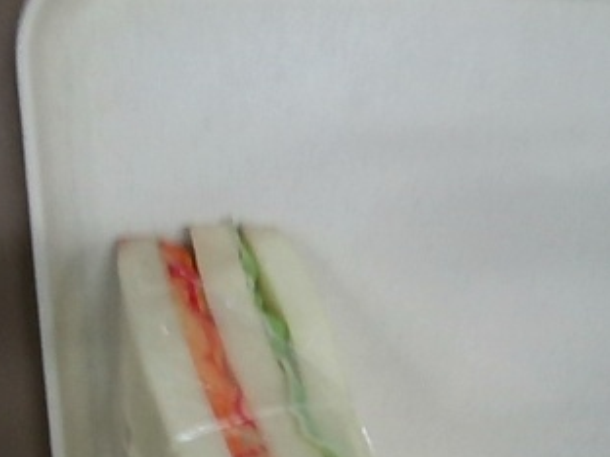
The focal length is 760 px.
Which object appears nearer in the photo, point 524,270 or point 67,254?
point 67,254

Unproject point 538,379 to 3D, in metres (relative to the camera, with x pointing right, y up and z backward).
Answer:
(0.080, -0.052, -0.250)

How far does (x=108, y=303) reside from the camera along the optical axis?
0.22 metres

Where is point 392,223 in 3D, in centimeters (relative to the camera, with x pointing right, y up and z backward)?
(2.7, 0.1, -23.6)

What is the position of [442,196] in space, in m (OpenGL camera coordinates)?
(0.044, 0.010, -0.239)

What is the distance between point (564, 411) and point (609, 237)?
62 millimetres

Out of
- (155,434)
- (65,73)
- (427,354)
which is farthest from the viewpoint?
(427,354)

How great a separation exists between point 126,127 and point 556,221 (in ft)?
0.46

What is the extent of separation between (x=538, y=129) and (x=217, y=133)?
10.4 cm

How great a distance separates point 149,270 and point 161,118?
4.5cm

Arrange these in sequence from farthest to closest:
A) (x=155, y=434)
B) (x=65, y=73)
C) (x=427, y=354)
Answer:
(x=427, y=354), (x=65, y=73), (x=155, y=434)

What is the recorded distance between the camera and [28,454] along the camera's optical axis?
218 mm

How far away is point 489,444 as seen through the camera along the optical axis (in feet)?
0.81

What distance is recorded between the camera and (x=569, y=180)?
0.25m

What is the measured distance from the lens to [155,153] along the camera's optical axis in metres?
0.22

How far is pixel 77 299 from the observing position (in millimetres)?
216

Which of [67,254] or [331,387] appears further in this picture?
[67,254]

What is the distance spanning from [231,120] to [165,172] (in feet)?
0.08

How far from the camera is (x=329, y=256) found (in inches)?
9.12

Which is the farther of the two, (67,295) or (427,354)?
(427,354)

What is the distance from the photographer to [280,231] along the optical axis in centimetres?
22.8

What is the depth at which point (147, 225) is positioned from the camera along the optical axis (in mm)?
220

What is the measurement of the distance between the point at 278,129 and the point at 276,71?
1.7 cm
